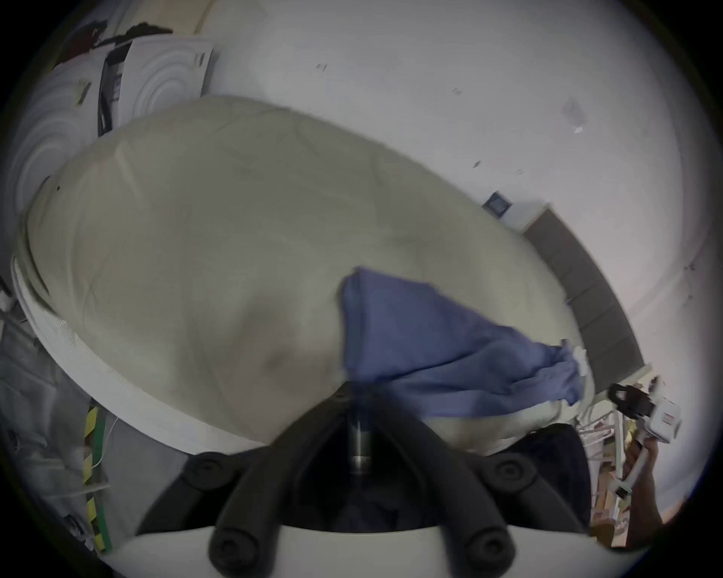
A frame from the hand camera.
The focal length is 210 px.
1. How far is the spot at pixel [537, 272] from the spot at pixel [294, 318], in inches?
44.9
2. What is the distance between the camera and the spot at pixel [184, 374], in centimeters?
13.1
